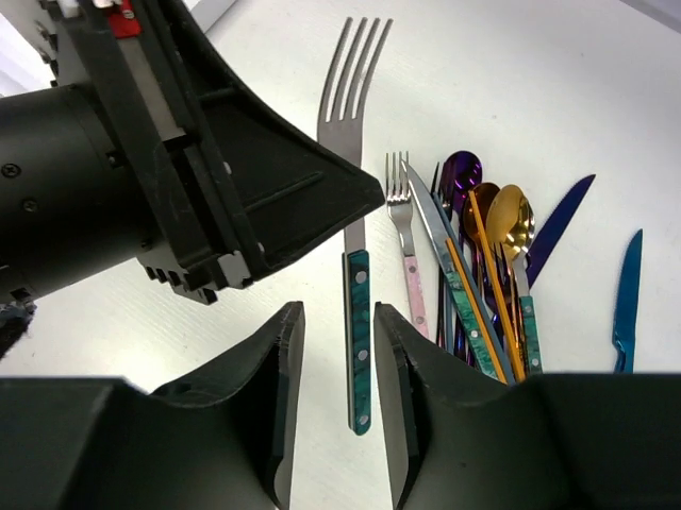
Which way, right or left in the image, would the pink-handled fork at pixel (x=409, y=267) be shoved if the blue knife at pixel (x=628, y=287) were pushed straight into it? Left
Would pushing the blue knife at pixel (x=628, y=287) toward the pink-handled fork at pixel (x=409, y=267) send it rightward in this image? No
